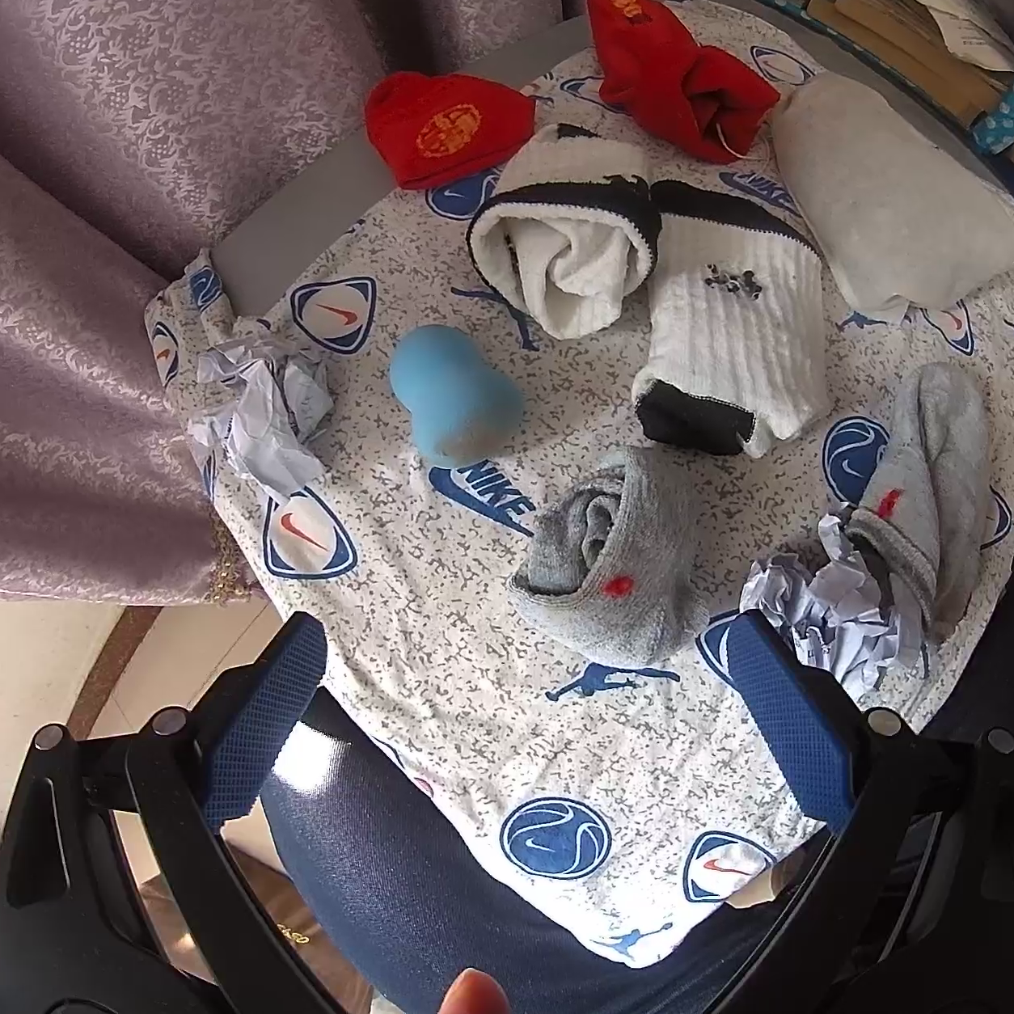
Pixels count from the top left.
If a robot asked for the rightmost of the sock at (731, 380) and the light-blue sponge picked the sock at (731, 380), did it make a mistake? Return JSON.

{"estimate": "no"}

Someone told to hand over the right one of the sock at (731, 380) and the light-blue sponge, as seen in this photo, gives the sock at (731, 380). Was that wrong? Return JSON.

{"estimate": "no"}

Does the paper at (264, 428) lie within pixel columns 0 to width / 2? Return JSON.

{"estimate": "yes"}

